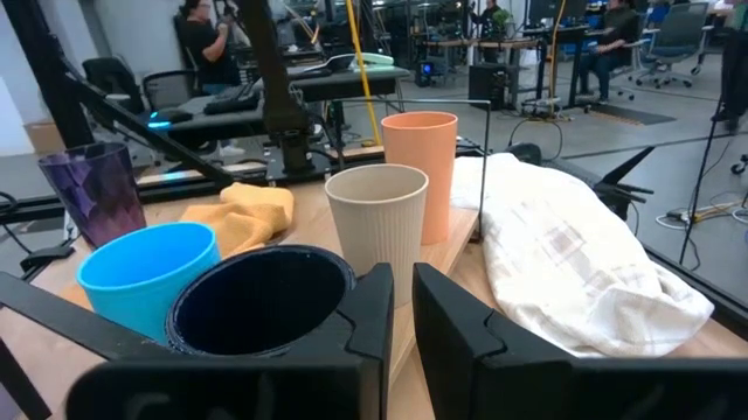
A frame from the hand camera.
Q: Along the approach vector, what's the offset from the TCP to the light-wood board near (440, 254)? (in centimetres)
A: 26.9
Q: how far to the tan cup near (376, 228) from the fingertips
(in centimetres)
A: 16.8
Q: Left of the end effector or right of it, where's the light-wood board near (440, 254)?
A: right
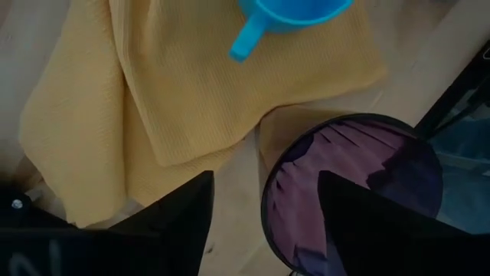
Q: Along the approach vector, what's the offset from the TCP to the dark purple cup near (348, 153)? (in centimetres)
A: 2.6
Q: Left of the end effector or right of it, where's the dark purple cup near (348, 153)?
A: right
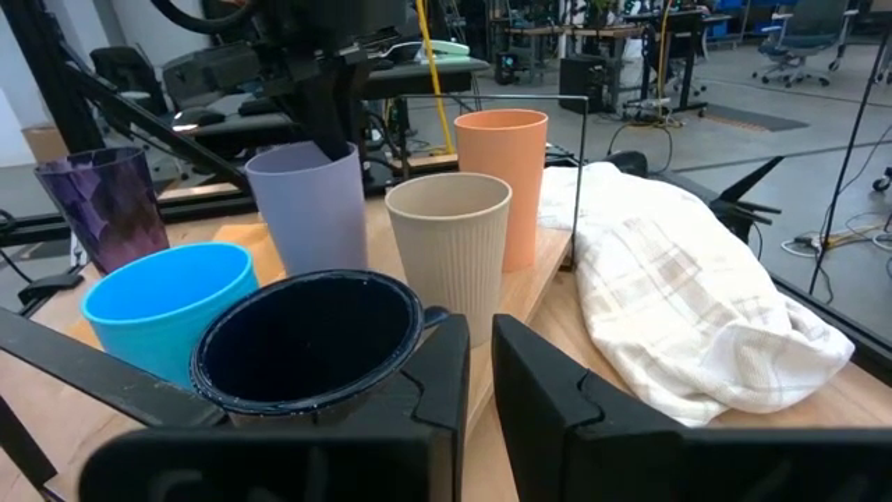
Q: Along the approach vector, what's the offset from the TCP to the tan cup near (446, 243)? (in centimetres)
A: 15.7
